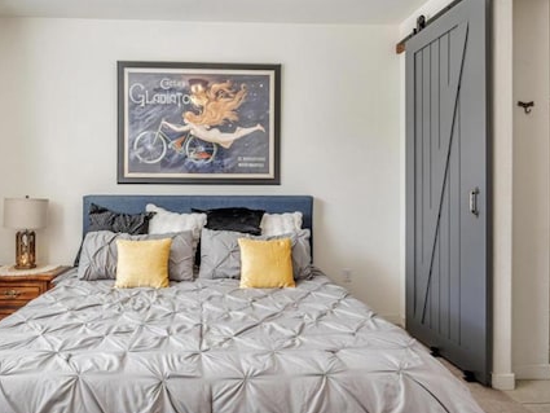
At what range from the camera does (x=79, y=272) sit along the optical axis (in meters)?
2.66

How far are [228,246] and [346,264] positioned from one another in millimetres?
1315

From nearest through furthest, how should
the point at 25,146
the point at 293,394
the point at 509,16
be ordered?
the point at 293,394 < the point at 509,16 < the point at 25,146

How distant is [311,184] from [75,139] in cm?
210

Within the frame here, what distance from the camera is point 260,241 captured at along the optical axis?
279cm

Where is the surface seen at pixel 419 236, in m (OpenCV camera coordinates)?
(1.14, 0.23, 3.43)

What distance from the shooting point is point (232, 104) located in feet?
11.3

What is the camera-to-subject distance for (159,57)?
3.35 m

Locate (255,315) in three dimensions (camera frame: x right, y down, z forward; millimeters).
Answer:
(-108, 550, 2074)

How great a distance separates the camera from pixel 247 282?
2.63 metres

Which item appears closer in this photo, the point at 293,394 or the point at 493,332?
the point at 293,394

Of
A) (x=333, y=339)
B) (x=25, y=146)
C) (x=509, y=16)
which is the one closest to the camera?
(x=333, y=339)

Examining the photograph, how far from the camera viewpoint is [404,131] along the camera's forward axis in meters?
3.72

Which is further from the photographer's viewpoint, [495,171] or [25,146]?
[25,146]

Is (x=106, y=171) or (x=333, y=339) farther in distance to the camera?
(x=106, y=171)

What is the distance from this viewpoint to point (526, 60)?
9.20 feet

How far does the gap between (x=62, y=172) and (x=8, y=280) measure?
981mm

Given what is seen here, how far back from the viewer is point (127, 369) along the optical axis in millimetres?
1438

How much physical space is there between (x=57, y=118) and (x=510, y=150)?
3.36 meters

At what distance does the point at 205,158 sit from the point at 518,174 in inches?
89.0

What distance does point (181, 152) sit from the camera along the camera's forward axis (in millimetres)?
3402

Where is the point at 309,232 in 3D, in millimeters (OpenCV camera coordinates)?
(258, 199, 3237)

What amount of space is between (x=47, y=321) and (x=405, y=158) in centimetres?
305
